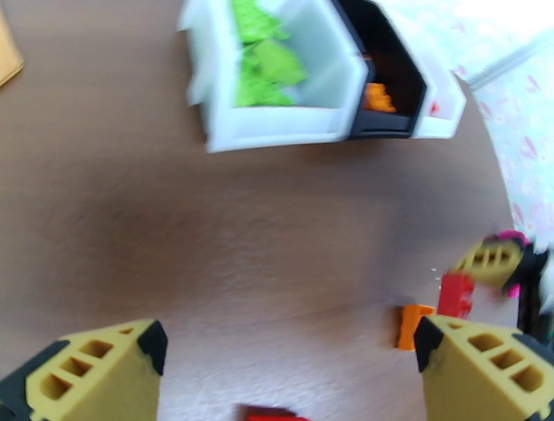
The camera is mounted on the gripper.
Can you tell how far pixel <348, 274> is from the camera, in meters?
0.242 meters.
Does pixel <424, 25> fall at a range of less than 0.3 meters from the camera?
No.
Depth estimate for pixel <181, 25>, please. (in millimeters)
224 millimeters.
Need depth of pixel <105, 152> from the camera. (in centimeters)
17.2 centimeters.
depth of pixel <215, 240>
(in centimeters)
19.5 centimeters.
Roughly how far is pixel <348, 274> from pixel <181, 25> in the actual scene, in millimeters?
278 millimeters.
